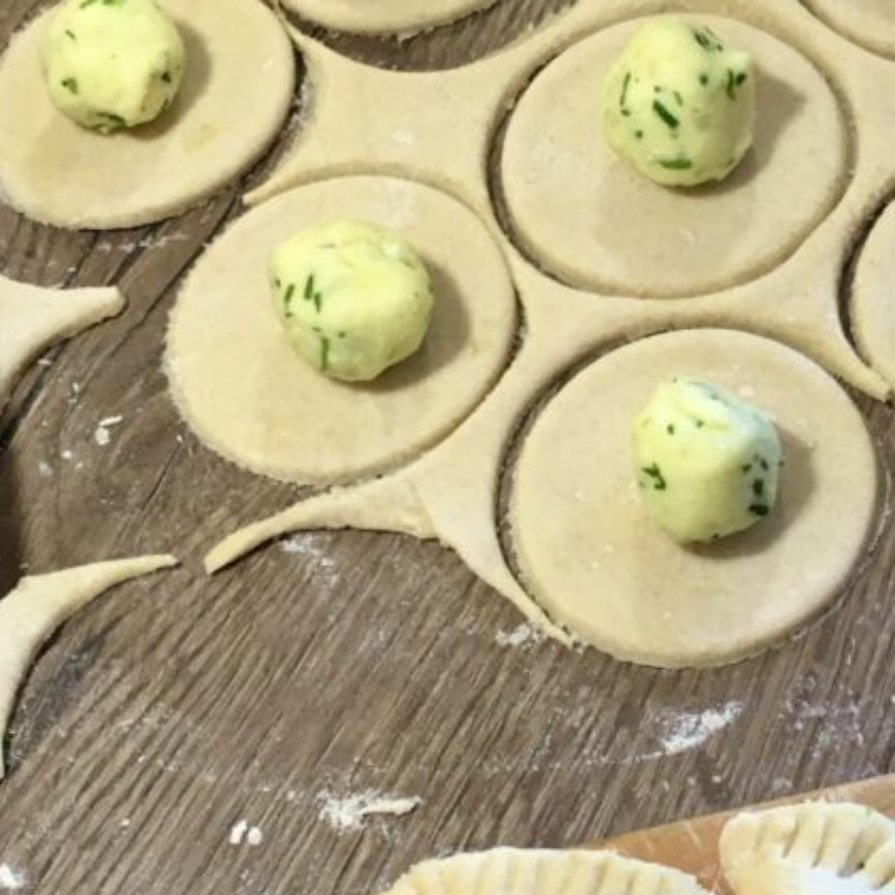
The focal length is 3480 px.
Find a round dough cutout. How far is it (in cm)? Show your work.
Location: (651, 568)
Edge pixels: (511, 541), (876, 468)
Size in the image = sqrt((876 - 511)^2 + (541 - 468)^2) = 372 px
Actual size: about 8.3 cm
Distance from the camera = focal length * actual size / size in the image = 3480 * 8.3 / 372 = 77.6 cm
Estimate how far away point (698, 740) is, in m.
0.747
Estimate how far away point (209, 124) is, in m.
0.848
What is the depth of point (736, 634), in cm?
75.7
